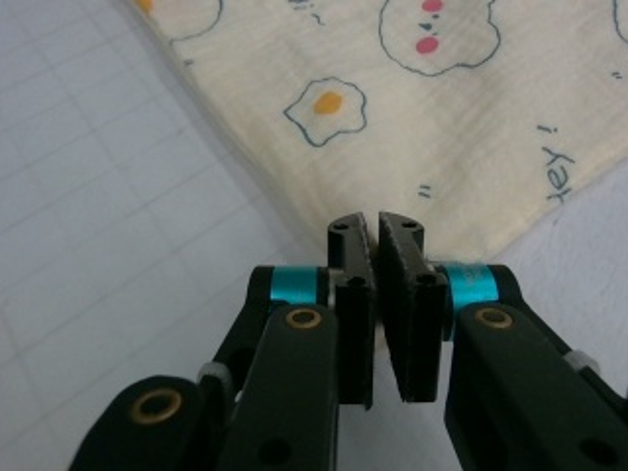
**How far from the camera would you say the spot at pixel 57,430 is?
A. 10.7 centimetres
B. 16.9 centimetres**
A.

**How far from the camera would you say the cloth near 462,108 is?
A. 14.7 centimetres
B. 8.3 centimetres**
A.

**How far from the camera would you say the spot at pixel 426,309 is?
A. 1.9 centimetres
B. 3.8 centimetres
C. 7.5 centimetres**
C.

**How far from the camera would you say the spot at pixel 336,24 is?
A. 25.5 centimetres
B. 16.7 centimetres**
B.

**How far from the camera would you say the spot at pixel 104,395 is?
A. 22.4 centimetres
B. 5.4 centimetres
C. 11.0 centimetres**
C.

